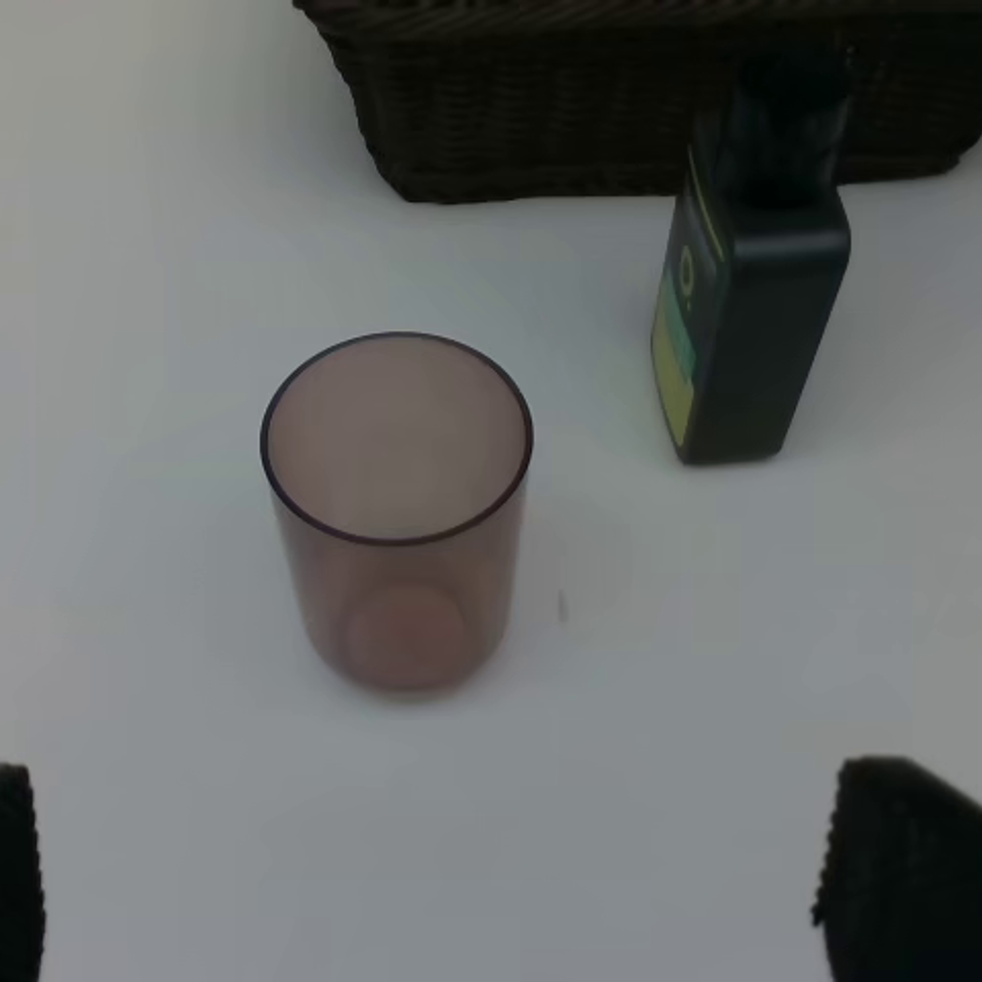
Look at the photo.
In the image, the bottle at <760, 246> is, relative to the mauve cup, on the right.
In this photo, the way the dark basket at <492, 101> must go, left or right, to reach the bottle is right.
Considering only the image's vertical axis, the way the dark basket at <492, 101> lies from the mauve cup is up.
